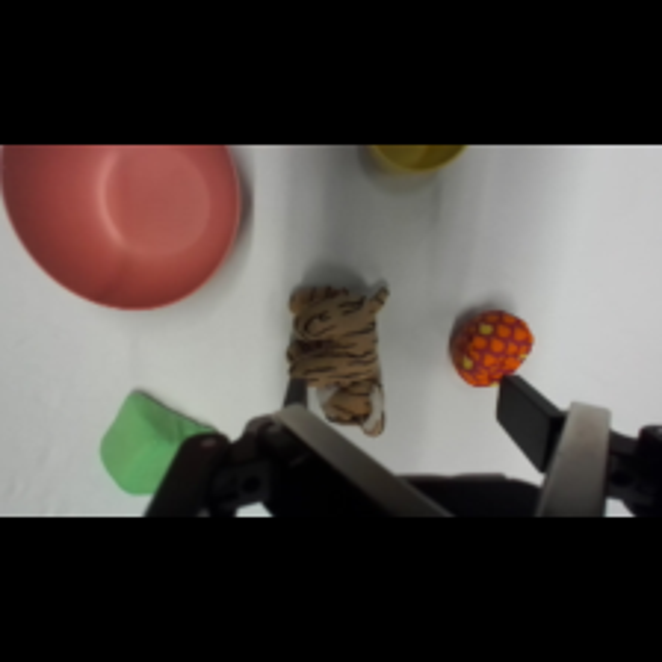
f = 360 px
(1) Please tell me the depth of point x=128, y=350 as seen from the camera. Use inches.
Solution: 13.7 inches
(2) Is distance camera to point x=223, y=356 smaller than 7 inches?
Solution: no
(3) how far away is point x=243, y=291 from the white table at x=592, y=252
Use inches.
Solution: 12.9 inches
